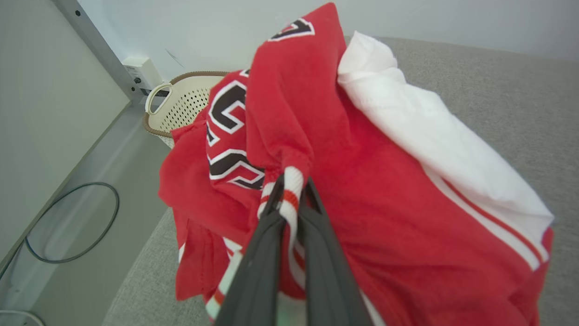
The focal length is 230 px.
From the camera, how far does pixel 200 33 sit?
0.478 m

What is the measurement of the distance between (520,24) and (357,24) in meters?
0.251

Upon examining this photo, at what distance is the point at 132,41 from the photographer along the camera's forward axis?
21.18 inches

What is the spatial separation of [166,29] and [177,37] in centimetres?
2.8

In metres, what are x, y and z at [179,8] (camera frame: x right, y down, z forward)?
(-0.226, -0.316, 0.443)

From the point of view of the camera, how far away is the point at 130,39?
1.754 ft

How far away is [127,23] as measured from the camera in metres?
0.500

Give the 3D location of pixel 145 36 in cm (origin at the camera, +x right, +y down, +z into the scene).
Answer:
(-34.5, -30.1, 51.9)

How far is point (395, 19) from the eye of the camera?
0.367m

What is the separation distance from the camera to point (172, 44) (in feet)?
1.698

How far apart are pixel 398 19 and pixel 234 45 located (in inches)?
12.73

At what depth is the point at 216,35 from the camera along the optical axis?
0.472 meters

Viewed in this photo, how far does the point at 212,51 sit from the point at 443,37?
0.460 metres

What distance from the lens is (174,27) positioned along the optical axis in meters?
0.479
